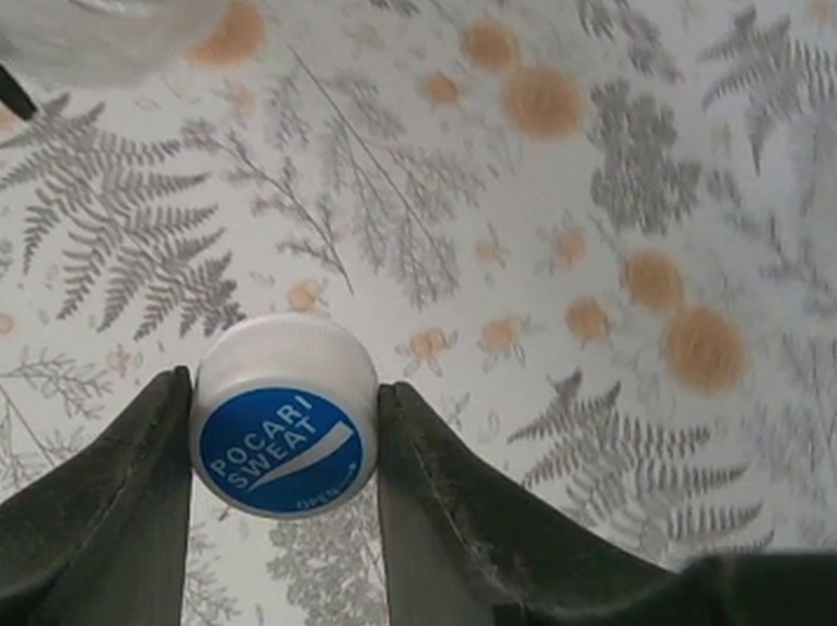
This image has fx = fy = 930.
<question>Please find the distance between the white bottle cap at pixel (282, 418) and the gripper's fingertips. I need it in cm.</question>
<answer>1.4 cm</answer>
